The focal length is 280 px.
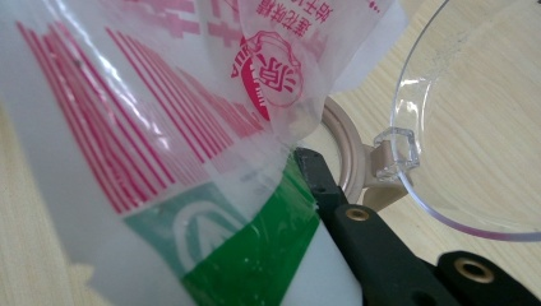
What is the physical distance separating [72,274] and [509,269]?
11.79 inches

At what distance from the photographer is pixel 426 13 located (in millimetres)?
308

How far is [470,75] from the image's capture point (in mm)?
275

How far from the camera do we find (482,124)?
9.92 inches

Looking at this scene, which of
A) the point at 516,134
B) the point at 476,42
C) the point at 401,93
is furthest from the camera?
the point at 476,42

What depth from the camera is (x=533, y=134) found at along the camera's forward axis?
253mm

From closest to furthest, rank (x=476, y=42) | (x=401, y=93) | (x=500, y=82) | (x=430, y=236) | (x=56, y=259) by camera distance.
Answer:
(x=401, y=93), (x=56, y=259), (x=430, y=236), (x=500, y=82), (x=476, y=42)

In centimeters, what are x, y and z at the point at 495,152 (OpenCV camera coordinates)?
(19.7, 0.0, 24.1)

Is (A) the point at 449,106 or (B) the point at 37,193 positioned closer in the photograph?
(B) the point at 37,193

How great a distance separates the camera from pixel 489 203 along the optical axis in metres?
0.220

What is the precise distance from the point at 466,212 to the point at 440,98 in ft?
0.353

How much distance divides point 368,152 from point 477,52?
26.2 cm

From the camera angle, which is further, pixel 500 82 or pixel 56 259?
pixel 500 82

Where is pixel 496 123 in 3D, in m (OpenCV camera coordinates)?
(0.210, -0.027, 0.254)

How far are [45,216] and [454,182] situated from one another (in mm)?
305

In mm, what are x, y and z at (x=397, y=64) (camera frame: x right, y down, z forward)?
(126, -87, 272)

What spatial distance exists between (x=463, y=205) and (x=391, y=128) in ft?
0.514

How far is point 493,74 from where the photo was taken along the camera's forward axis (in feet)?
0.917

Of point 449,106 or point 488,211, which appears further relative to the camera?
point 449,106

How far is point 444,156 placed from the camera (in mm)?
234

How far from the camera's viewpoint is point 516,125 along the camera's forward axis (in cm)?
25.5

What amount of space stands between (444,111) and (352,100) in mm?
87

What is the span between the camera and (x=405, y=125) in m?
0.110
